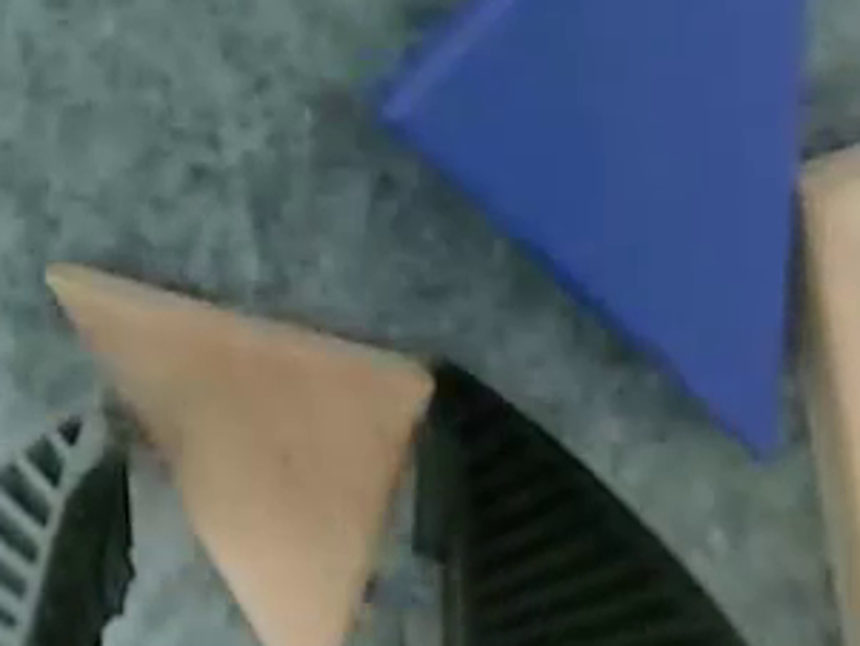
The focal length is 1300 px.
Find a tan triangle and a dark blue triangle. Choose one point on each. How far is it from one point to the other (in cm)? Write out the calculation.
Tan triangle: pixel (281, 484), depth: about 12.0 cm
Dark blue triangle: pixel (661, 90), depth: about 10.8 cm
Difference in the image plane: about 4.7 cm
Depth difference = 12.0 - 10.8 = 1.2 cm
Straight-line distance = sqrt(difference in the image plane^2 + depth difference^2) = sqrt(4.7^2 + 1.2^2) = 4.9 cm
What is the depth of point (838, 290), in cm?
11.3
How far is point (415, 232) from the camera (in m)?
0.119
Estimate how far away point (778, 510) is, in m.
0.130
